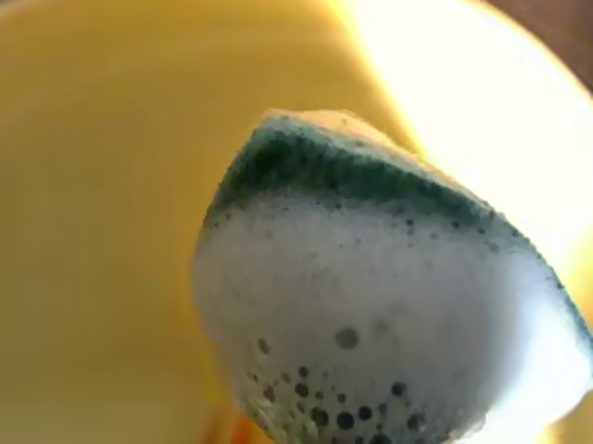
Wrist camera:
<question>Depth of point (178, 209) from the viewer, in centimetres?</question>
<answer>11.3 centimetres</answer>
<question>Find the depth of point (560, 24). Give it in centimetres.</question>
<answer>18.3 centimetres</answer>
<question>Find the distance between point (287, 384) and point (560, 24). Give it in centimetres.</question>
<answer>15.4 centimetres</answer>
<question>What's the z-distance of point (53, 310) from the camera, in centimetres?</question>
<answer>10.5 centimetres</answer>
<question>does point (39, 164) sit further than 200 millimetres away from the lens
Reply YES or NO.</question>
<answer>NO</answer>
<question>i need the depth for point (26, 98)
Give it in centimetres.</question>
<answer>9.8 centimetres</answer>
